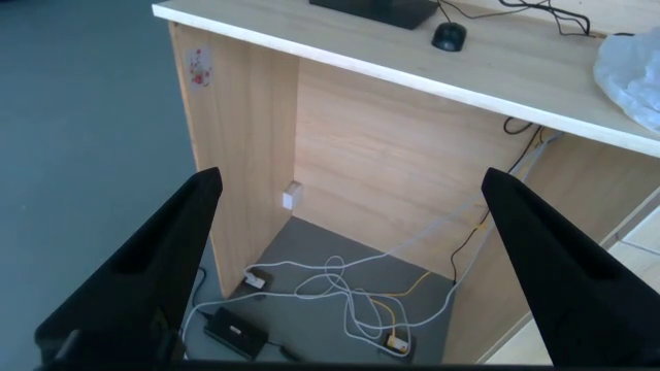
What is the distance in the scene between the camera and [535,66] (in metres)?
0.510

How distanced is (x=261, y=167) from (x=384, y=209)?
44.8 cm

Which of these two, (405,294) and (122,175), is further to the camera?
(122,175)

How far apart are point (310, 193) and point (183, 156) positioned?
67.3cm

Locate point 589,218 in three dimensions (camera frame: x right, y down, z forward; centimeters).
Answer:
(42.6, 4.7, 55.6)

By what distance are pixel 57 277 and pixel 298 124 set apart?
0.916 meters

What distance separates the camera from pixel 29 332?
0.952m

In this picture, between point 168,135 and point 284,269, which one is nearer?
point 284,269

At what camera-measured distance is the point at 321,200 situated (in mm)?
1251

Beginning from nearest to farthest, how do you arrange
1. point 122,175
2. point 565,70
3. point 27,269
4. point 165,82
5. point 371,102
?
1. point 565,70
2. point 371,102
3. point 27,269
4. point 122,175
5. point 165,82

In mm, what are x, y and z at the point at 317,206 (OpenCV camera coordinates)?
(-54, 60, 1278)

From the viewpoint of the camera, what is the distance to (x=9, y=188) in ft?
4.288

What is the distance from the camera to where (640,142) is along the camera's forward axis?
0.378 meters

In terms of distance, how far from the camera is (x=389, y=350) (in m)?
1.036

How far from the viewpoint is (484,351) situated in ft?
2.530

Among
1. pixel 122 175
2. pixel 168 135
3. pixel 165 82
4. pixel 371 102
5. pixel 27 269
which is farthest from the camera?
pixel 165 82

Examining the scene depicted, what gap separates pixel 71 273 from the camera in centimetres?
108.1

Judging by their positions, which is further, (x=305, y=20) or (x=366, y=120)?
(x=366, y=120)

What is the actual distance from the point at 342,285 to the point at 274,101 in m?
0.655

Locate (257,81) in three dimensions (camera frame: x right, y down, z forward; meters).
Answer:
(-0.176, -0.258, 0.799)

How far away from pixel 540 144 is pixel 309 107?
0.630 m

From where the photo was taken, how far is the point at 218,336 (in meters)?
0.966

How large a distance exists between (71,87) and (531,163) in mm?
2236
